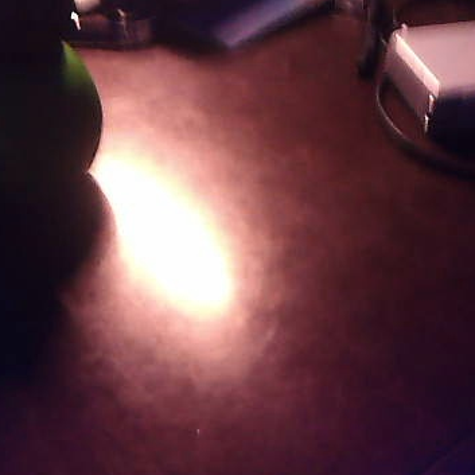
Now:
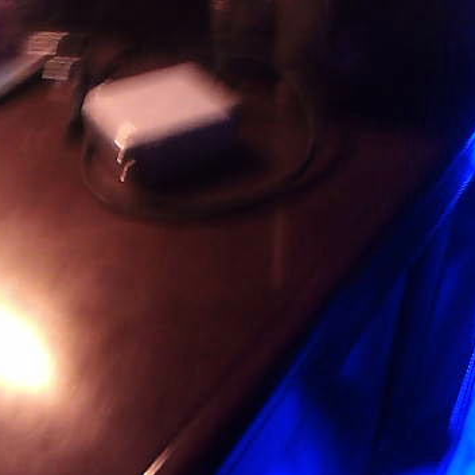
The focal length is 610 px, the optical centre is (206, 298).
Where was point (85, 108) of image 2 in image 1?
[392, 49]
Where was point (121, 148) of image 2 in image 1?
[432, 97]
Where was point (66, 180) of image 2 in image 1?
[357, 120]
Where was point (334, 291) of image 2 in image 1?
out of view
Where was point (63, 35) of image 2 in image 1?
out of view
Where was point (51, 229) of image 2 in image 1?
[343, 168]
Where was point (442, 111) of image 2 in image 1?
out of view
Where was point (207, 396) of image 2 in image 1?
out of view
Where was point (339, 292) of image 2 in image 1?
out of view
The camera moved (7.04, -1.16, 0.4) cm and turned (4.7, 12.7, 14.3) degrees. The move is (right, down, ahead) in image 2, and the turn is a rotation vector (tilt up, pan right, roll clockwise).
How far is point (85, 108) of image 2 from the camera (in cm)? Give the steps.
Match in image 1: (392, 49)
Lens distortion: small
Without the rotation = (392, 49) rotated by (-4.7, -12.7, -14.3) degrees = (193, 92)
Disparity in x = 193 - 85 = 108 px
Pixels from centre = 193 - 206 = -13 px
Depth = (focal length × move right - pixels from centre × move ahead) / disparity = (610 × 7.04 - (-13) × 0.4) / 108 = (4294.4 - (-5.2)) / 108 = 4299.6 / 108 = 39.8 cm
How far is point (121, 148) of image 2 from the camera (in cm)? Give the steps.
Match in image 1: (432, 97)
Lens distortion: small
Without the rotation = (432, 97) rotated by (-4.7, -12.7, -14.3) degrees = (240, 129)
Disparity in x = 240 - 121 = 119 px
Pixels from centre = 240 - 206 = 34 px
Depth = (focal length × move right - pixels from centre × move ahead) / disparity = (610 × 7.04 - 34 × 0.4) / 119 = (4294.4 - 13.6) / 119 = 4280.8 / 119 = 36.0 cm
